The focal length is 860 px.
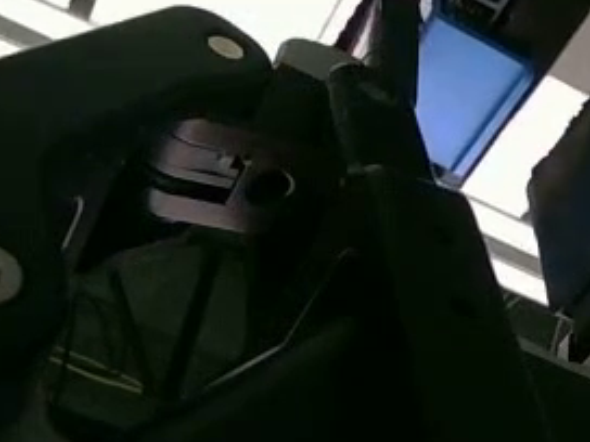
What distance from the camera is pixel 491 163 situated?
35.0 centimetres

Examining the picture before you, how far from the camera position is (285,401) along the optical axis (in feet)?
0.247

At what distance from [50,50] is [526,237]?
30.5 cm

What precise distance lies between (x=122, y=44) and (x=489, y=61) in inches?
2.80

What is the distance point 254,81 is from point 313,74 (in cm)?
1.4

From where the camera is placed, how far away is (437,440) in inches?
2.58

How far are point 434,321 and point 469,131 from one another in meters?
0.084

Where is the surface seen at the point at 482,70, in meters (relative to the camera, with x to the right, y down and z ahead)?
(0.033, -0.026, 0.148)

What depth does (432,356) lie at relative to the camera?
73 millimetres

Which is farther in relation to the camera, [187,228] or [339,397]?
[187,228]

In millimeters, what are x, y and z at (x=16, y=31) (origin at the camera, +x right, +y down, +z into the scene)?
(-106, -74, 345)

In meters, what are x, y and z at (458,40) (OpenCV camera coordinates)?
(0.028, -0.031, 0.145)

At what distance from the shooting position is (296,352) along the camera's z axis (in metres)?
0.081

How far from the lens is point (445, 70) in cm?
14.9

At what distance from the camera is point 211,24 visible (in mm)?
110

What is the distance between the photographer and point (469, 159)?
0.508 ft

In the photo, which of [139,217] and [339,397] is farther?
[139,217]

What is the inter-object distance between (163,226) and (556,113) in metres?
0.256

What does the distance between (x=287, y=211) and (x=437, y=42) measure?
53 millimetres

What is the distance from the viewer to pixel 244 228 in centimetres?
10.9
